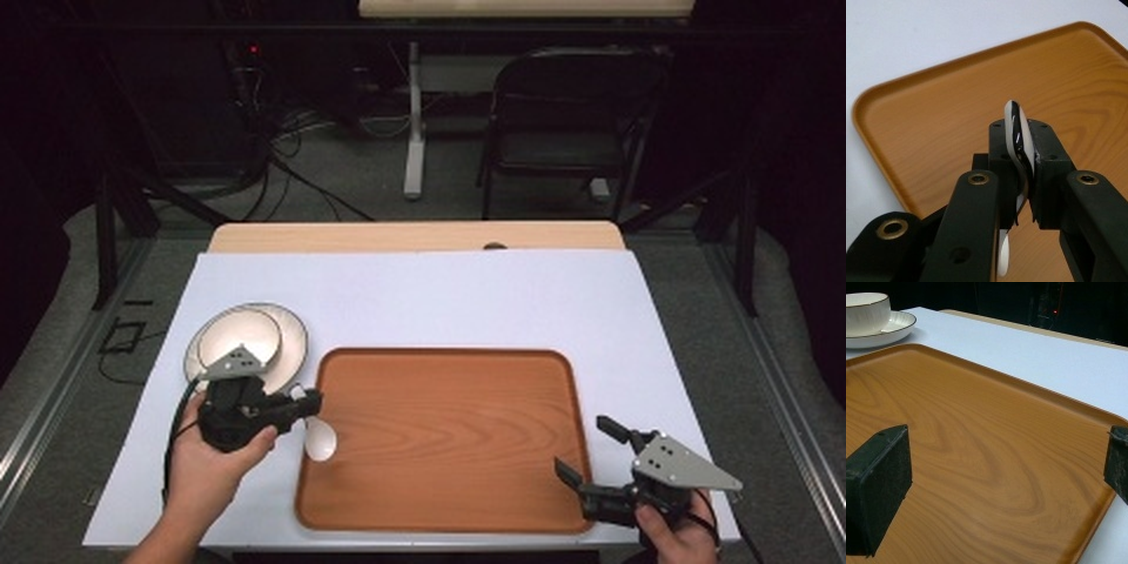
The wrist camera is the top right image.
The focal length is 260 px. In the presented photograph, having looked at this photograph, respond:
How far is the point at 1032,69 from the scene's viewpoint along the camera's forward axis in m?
0.313

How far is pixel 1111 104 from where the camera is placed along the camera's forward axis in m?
0.317

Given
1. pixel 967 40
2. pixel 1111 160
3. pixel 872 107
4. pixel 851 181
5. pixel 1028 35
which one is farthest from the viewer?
pixel 1028 35

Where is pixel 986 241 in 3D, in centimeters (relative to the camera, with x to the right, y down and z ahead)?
(0.0, 2.1, 5.2)

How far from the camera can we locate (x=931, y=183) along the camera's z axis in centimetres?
21.3

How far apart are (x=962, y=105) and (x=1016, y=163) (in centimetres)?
18.6

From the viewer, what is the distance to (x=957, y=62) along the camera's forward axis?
0.916ft

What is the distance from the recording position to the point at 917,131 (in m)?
0.236

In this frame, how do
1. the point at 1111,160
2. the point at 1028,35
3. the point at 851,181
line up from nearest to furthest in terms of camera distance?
the point at 851,181 < the point at 1111,160 < the point at 1028,35

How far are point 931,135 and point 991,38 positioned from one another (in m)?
0.172

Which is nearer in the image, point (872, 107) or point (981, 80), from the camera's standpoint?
point (872, 107)

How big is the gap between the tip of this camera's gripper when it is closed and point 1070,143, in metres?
0.171

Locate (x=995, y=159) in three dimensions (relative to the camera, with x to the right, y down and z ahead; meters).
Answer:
(0.003, 0.006, 0.085)

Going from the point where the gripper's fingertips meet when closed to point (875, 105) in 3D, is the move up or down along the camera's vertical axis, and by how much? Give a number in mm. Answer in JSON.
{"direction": "up", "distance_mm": 35}

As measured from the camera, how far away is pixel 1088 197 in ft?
0.214

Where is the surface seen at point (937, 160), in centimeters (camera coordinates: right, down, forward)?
(-4.3, 1.7, 22.5)

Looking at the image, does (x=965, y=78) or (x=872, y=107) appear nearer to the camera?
(x=872, y=107)

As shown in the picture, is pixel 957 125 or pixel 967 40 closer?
pixel 957 125

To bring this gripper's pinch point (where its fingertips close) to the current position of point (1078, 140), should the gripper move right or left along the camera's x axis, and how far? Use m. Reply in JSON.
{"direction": "right", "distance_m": 0.083}

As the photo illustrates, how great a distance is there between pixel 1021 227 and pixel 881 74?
0.661 feet

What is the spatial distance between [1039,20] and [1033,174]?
1.182 ft

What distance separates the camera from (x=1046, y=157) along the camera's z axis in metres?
0.083

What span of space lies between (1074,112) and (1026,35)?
139 mm

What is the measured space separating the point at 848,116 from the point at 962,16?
0.203 meters

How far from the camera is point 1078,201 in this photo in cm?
6.6

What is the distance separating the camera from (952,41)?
0.314 meters

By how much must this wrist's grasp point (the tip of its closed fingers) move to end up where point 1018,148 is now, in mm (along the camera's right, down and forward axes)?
(-5, 1, -23)
